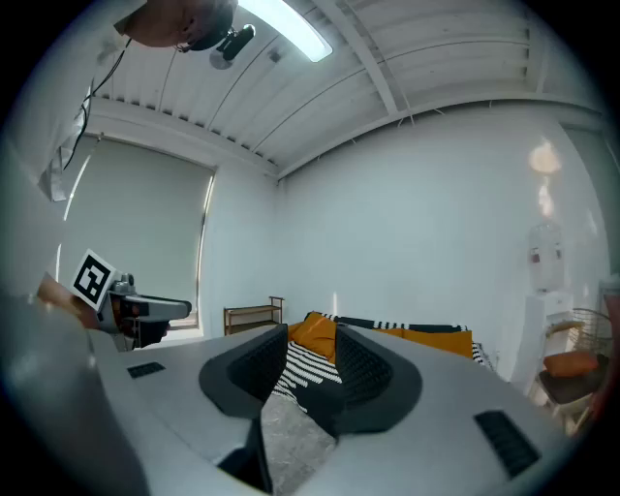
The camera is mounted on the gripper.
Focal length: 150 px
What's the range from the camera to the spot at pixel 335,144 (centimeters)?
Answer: around 173.1 cm
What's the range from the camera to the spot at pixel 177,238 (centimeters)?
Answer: around 146.0 cm
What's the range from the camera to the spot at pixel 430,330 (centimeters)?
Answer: around 84.6 cm
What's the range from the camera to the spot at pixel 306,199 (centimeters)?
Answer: around 209.9 cm
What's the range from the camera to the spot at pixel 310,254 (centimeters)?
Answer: around 184.7 cm
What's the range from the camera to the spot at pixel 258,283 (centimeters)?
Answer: around 199.1 cm
